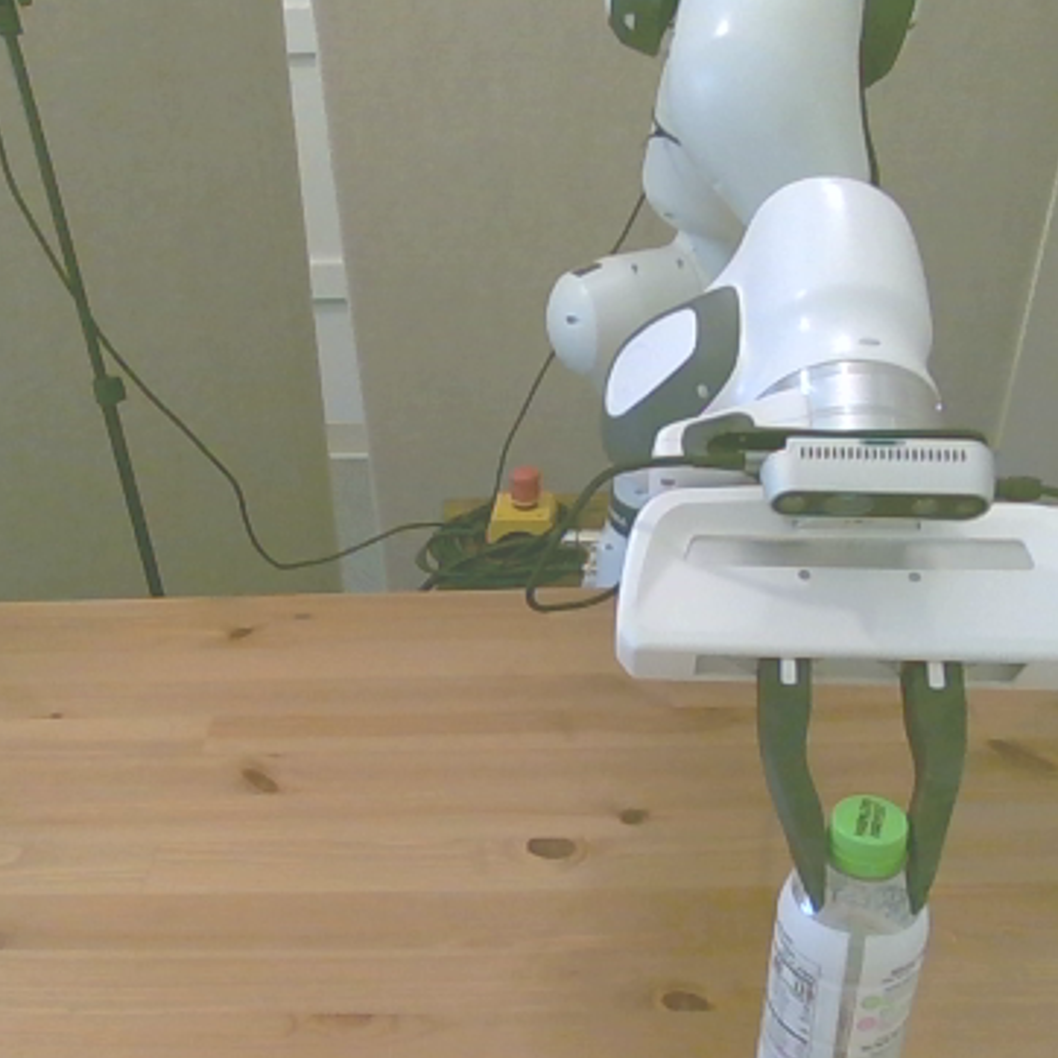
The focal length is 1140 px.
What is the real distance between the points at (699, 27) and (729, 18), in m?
0.11
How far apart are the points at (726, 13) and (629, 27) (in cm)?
13.5
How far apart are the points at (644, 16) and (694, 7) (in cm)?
3.4
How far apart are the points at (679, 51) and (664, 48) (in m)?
0.01
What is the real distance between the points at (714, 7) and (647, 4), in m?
0.04
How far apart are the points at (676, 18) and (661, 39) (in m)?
0.03
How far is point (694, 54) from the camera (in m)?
0.79
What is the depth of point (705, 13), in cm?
75.5
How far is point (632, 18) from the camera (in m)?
0.78
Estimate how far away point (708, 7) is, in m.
0.75
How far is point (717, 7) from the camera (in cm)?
74.3
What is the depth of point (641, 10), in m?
0.77
